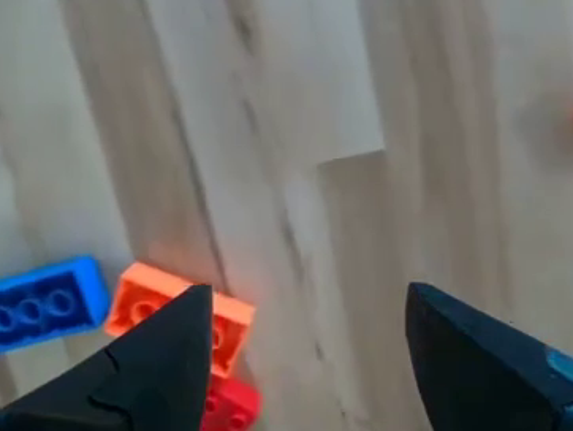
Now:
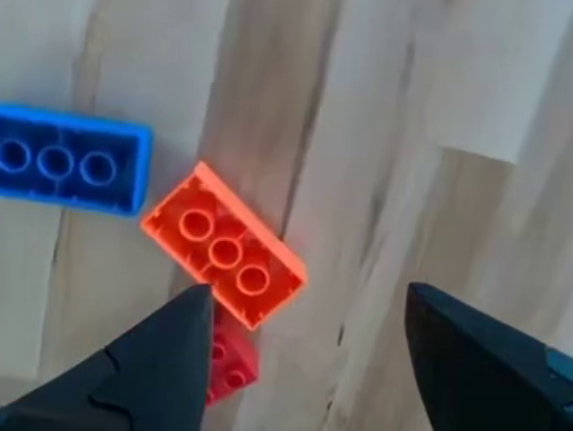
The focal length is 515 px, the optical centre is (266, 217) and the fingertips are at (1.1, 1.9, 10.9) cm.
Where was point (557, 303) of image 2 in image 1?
[498, 245]
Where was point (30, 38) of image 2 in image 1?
out of view
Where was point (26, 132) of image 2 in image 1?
[3, 299]
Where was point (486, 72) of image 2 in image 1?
[317, 91]
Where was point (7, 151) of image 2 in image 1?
out of view
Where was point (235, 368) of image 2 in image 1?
[233, 412]
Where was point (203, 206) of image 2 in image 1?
[143, 298]
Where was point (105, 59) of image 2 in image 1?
[40, 220]
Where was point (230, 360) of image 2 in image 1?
[226, 407]
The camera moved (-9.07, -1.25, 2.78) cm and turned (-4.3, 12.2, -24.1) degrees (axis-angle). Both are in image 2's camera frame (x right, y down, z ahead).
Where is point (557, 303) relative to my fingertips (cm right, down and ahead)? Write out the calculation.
In image 1: (498, 245)
Lens distortion: small
Corrected for the turn = (498, 245) rotated by (4.3, -12.2, 24.1) degrees = (357, 271)
Parallax in x = 357 - 557 = -200 px
Pixels from centre = 357 - 266 = 91 px
Depth = (focal length · move right - pixels from centre · move ahead) / parallax = (515 · (-9.07) - 91 · 2.78) / (-200) = (-4671.05 - 252.98) / (-200) = -4924.03 / (-200) = 24.6 cm
Right of the camera ≈ 14.1 cm
Down from the camera ≈ 4.1 cm
From the fingertips = (right, down, depth) - fingertips = (14.1, 4.1, 24.6) - (1.1, 1.9, 10.9) = (13.0, 2.2, 13.7) cm
Between the fingers? no
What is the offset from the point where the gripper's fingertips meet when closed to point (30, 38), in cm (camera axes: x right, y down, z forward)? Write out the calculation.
In image 1: out of view, so can't triangulate
Depth by eye ≈ 20.0 cm
Right of the camera = (x - centre x) · depth / focal length = (30 - 266) · 20.0 / 515 = -9.2 cm
Down from the camera = (y - centre y) · depth / focal length = (38 - 217) · 20.0 / 515 = -7.0 cm
From the fingertips = (right, down, depth) - fingertips = (-9.2, -7.0, 20.0) - (1.1, 1.9, 10.9) = (-10.3, -8.9, 9.1) cm
Between the fingers? no
